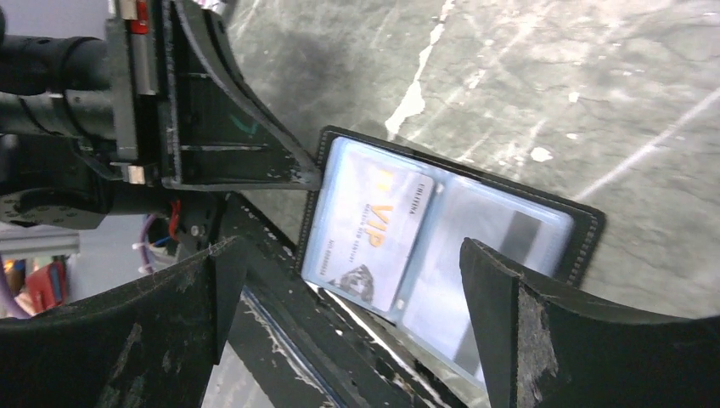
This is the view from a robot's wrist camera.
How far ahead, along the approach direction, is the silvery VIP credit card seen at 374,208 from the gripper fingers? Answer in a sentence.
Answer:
The approach-axis offset between the TCP and the silvery VIP credit card seen at 374,208 is 5.5 centimeters.
